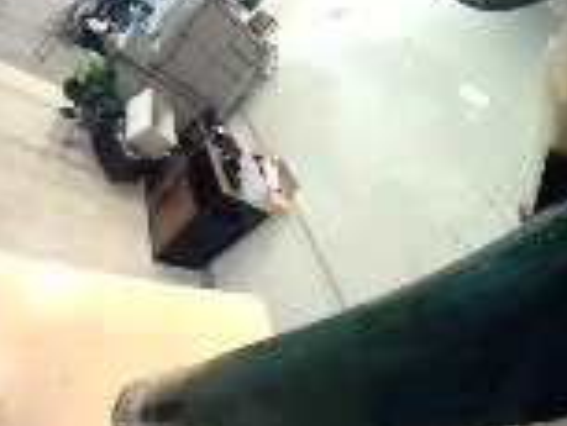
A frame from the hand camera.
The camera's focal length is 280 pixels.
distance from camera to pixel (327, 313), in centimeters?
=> Approx. 135.5cm
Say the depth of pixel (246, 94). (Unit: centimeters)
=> Approx. 226.1cm
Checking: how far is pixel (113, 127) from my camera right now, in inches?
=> Approx. 65.8in
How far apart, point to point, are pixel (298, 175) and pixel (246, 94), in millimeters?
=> Approx. 1025mm
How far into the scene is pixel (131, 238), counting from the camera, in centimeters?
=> Approx. 161.4cm
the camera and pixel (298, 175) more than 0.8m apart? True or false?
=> True
